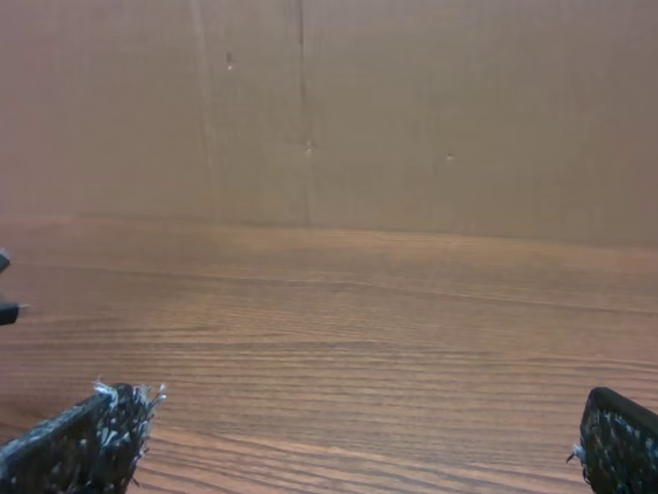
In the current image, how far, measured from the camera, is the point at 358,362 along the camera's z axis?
0.384 meters

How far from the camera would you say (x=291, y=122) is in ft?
1.986

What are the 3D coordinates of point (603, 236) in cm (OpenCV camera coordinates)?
(37.4, -1.4, 57.3)

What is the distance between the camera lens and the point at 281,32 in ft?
1.842

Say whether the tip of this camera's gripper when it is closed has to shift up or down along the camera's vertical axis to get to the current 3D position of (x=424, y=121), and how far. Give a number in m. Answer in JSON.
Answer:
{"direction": "up", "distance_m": 0.196}

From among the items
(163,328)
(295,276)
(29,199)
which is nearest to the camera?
(163,328)

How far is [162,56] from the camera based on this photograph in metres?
0.608

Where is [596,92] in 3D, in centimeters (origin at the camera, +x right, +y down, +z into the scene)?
(32.2, -18.6, 50.5)

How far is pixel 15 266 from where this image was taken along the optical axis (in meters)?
0.575

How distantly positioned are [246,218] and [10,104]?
0.379 meters

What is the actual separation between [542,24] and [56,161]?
27.75 inches

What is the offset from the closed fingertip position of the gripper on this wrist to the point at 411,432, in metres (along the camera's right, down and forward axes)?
(0.052, 0.098, 0.219)

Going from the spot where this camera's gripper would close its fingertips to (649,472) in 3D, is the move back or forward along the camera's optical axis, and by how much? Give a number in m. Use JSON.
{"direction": "back", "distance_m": 0.024}

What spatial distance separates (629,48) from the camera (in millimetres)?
479

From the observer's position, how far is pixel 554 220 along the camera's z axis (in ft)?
1.900

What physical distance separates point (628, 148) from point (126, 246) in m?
0.664

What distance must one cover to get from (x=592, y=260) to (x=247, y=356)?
0.432 m

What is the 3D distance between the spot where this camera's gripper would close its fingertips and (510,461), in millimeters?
249

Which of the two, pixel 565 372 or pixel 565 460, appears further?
pixel 565 372

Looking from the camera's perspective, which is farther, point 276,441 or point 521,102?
point 521,102

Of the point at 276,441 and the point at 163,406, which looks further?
the point at 163,406

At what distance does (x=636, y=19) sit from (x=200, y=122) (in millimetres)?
555

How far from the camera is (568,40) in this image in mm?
490

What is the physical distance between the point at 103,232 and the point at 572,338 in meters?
0.620

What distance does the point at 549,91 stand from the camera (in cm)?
51.7

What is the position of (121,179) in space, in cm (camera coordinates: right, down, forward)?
(-31.1, -10.2, 69.8)

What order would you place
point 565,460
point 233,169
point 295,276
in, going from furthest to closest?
point 233,169 → point 295,276 → point 565,460
